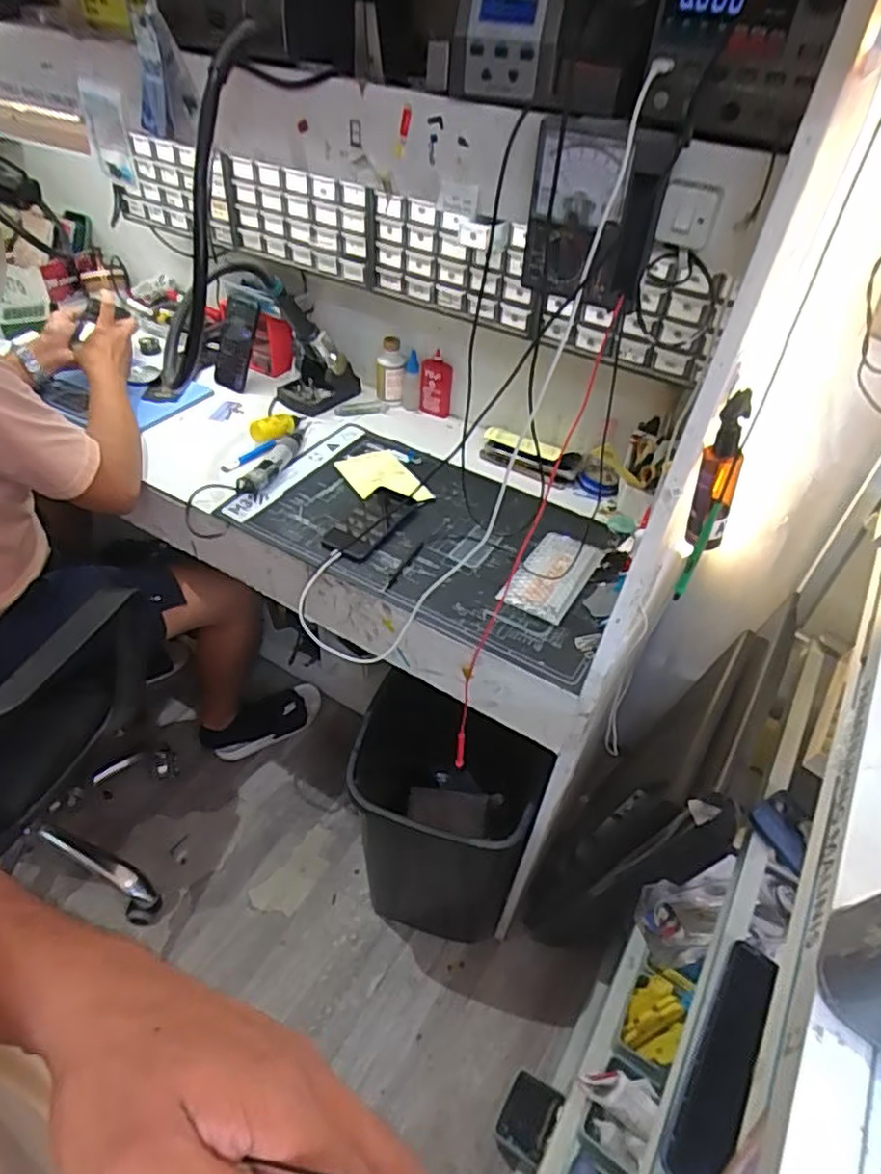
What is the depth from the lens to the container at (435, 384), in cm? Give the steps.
Edge pixels: (437, 350), (435, 417)
Real size across the view ≈ 12.1 cm
Size in pixels = √((437 − 435)² + (417 − 350)²) = 67 px
Focal length ≈ 670 px
Distance = focal length × real size ÷ size in pixels = 670 × 12.1 ÷ 67 = 121.0 cm
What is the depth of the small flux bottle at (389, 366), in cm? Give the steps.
Edge pixels: (392, 336), (387, 404)
Real size across the view ≈ 12.5 cm
Size in pixels = √((392 − 387)² + (404 − 336)²) = 68 px
Distance = focal length × real size ÷ size in pixels = 670 × 12.5 ÷ 68 = 123.2 cm
